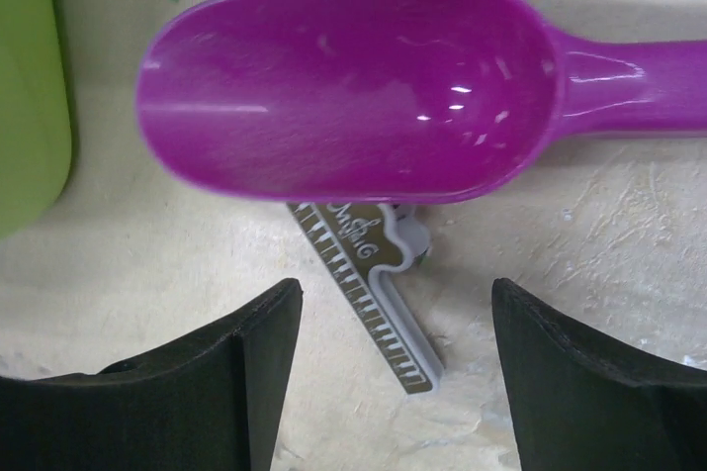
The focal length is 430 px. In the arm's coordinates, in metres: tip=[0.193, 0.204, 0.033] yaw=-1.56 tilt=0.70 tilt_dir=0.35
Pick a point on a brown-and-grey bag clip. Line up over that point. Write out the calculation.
Brown-and-grey bag clip: pixel (379, 286)
Going straight down, the gripper lands at: (408, 272)
Gap right in the image ≈ -0.013 m
Gap up in the image ≈ -0.008 m
Image right, in the arm's axes = (cos(yaw), sin(yaw)) = (cos(-1.56), sin(-1.56)) = (0.011, -1.000)
Image up, in the arm's axes = (-sin(yaw), cos(yaw)) = (1.000, 0.011)
Move = gap right × image right + gap up × image up = -0.013 × (0.011, -1.000) + (-0.008) × (1.000, 0.011) = (-0.008, 0.013) m
Target = tip + move = (0.193, 0.204) + (-0.008, 0.013) = (0.185, 0.217) m
Length of the move = √((-0.008)² + 0.013²) = 0.015 m
Lined up before the move (within 0.02 m)? 0.015 < 0.02, so yes
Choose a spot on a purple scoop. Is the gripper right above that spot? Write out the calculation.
Purple scoop: pixel (349, 98)
Going straight down, the gripper lands at: (408, 272)
Gap right in the image ≈ -0.010 m
Gap up in the image ≈ 0.062 m
Image right, in the arm's axes = (cos(yaw), sin(yaw)) = (cos(-1.56), sin(-1.56)) = (0.011, -1.000)
Image up, in the arm's axes = (-sin(yaw), cos(yaw)) = (1.000, 0.011)
Move = gap right × image right + gap up × image up = -0.010 × (0.011, -1.000) + 0.062 × (1.000, 0.011) = (0.062, 0.011) m
Target = tip + move = (0.193, 0.204) + (0.062, 0.011) = (0.255, 0.215) m
Length of the move = √(0.062² + 0.011²) = 0.063 m
Lined up (within 0.02 m)? 0.063 ≥ 0.02, so no
